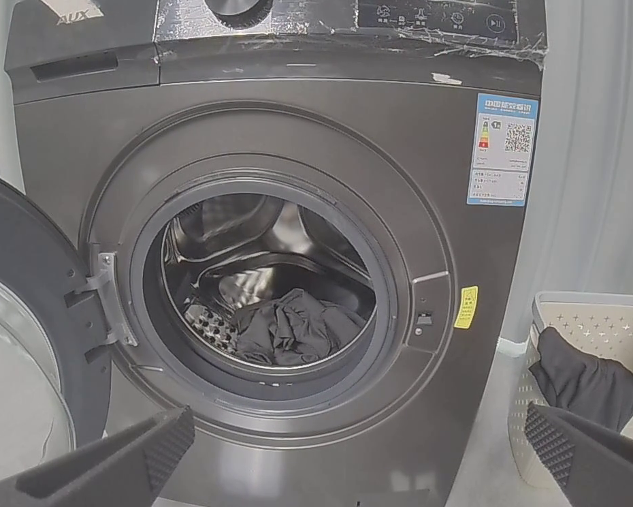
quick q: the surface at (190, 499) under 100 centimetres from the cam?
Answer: yes
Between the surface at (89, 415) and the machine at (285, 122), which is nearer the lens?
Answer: Looks like the machine at (285, 122).
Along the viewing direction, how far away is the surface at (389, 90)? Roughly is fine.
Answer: The surface at (389, 90) sits about 30 centimetres away.
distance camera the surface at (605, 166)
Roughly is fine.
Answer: Around 79 centimetres.
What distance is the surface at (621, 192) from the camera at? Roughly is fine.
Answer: The camera is 84 centimetres from the surface at (621, 192).
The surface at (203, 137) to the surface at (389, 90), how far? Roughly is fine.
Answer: ~19 centimetres
